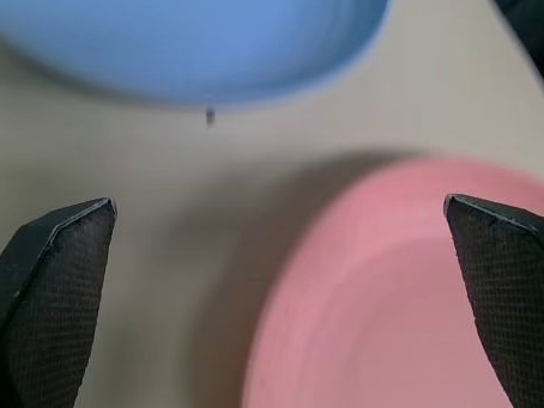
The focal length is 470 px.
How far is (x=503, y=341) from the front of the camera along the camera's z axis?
0.086m

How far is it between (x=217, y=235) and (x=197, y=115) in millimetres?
47

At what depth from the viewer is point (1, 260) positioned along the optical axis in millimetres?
67

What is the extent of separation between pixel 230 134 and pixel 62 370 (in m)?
0.120

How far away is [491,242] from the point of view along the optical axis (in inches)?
3.50

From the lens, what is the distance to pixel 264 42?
0.644 feet

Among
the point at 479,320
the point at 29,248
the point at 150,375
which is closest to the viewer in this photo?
the point at 29,248

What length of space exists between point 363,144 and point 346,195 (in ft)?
0.124

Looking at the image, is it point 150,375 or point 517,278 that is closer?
point 517,278

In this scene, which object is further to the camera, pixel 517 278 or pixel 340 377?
pixel 340 377

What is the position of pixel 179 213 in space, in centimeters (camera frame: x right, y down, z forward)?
(-3.1, 0.3, 15.7)

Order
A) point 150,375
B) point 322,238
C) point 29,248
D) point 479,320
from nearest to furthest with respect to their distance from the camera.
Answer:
point 29,248
point 479,320
point 150,375
point 322,238

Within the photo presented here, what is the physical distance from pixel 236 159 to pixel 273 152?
0.053ft

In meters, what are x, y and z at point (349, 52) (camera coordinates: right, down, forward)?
(0.033, -0.065, 0.203)

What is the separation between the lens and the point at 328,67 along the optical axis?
0.198m

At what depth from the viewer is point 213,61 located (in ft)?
0.598

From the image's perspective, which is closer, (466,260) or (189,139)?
(466,260)

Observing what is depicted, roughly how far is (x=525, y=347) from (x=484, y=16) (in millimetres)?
272

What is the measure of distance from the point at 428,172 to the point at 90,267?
151 mm

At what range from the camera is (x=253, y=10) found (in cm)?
20.2

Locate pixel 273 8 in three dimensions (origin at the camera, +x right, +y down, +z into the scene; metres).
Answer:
(0.001, -0.087, 0.208)

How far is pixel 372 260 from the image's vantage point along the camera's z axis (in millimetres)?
178

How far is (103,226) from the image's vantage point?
93mm
